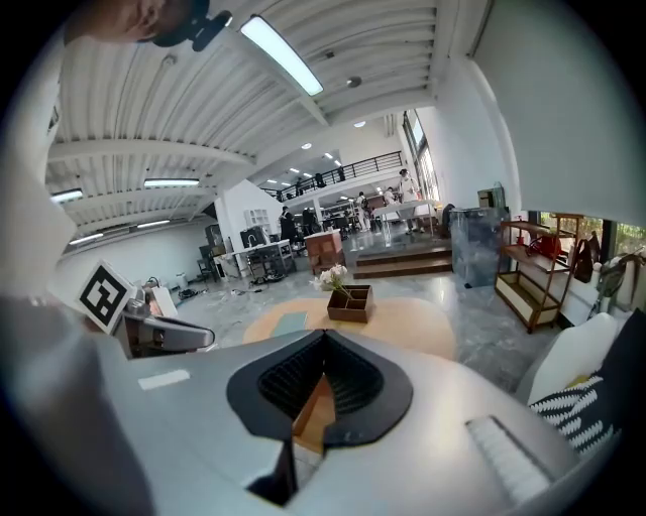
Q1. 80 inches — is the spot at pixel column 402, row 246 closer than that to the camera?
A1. No.

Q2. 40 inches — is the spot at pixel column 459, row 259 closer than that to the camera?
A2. No.

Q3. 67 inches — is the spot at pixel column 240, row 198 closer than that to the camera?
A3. No.

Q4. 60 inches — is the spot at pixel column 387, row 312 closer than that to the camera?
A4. Yes.

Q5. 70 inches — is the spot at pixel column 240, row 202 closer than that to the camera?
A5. No.

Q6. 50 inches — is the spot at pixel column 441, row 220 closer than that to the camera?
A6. No.

